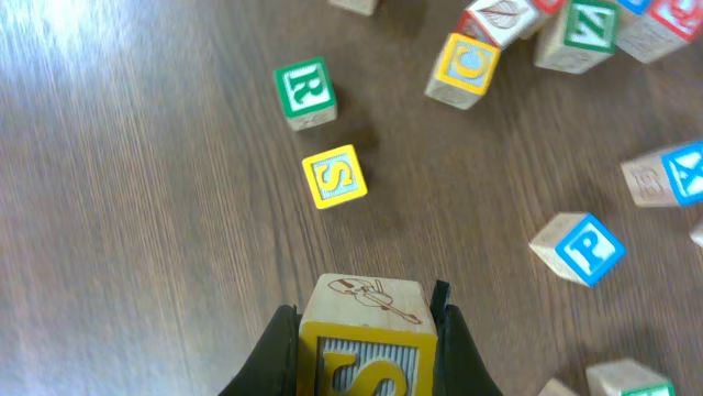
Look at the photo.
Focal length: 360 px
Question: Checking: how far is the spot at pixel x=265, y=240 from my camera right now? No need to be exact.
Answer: About 0.23 m.

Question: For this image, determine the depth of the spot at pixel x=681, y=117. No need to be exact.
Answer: About 0.23 m.

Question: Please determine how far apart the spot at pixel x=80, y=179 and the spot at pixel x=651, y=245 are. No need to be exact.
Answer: About 0.38 m.

